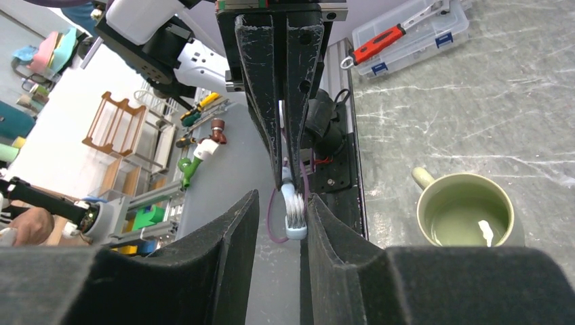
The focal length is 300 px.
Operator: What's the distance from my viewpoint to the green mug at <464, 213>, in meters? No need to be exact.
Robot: About 0.37 meters
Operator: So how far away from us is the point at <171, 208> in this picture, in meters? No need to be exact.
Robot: About 0.83 meters
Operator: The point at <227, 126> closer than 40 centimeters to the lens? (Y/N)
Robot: N
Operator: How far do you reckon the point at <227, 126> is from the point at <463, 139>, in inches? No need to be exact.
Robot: About 24 inches
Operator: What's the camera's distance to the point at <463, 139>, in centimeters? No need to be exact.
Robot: About 45 centimeters
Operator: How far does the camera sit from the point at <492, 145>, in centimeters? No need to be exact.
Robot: About 42 centimeters
